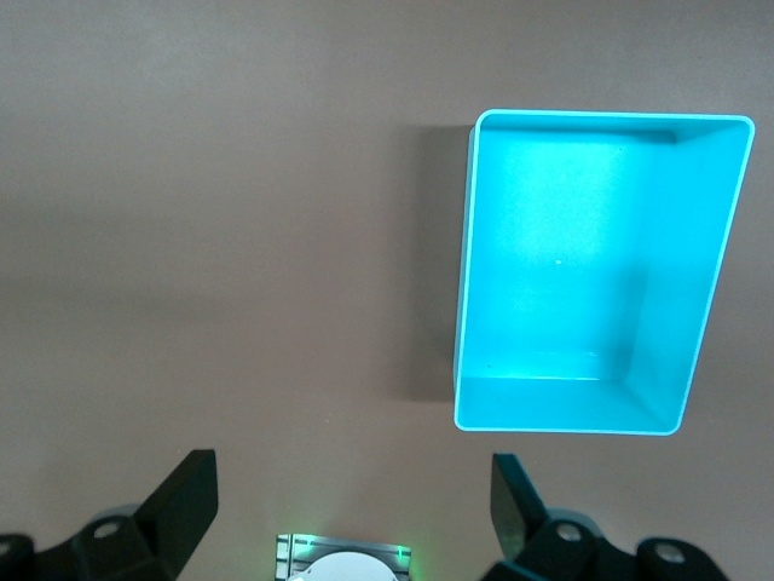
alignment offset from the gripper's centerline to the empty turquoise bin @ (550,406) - right by 0.196 meters, down by 0.111 meters
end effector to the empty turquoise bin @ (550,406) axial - 0.353 meters
